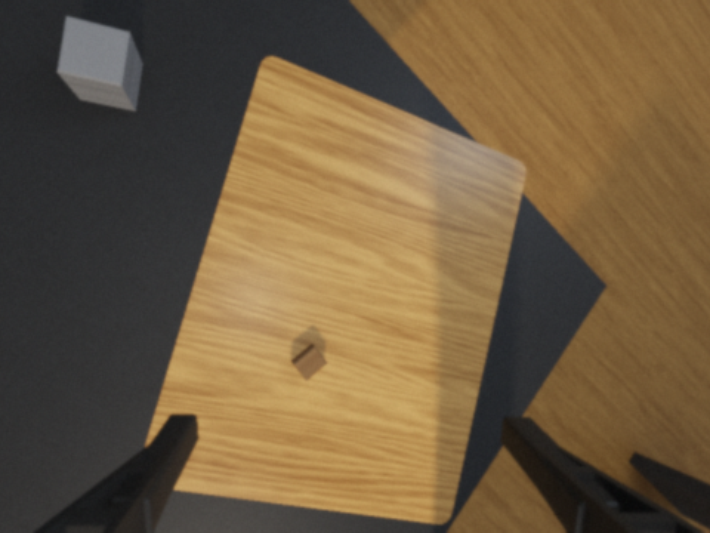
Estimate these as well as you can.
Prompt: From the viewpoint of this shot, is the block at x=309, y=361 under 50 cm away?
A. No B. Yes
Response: B

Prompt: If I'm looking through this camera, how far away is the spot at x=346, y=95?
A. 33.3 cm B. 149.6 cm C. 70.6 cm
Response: A

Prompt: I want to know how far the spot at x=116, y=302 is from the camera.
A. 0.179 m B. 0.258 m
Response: B

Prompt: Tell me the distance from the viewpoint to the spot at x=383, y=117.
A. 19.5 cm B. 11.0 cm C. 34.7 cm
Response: C

